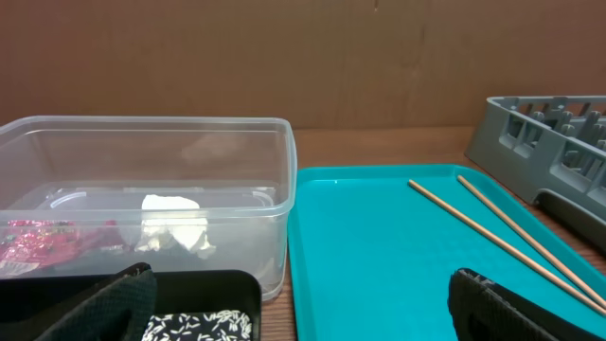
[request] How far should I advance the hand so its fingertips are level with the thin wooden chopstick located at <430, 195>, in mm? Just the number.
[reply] 288
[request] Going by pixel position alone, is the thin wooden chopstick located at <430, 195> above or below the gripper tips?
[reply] Above.
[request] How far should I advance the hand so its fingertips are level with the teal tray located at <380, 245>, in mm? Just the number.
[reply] 200
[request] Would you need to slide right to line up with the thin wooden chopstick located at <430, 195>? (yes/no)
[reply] Yes.
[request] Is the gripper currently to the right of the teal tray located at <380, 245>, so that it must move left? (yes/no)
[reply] No.
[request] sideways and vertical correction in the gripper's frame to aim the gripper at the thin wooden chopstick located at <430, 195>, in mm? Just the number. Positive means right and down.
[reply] 171, 140
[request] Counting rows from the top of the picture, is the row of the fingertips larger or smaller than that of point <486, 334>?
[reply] Smaller.
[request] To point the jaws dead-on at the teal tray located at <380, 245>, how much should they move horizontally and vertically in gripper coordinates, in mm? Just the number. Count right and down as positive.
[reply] 85, 152
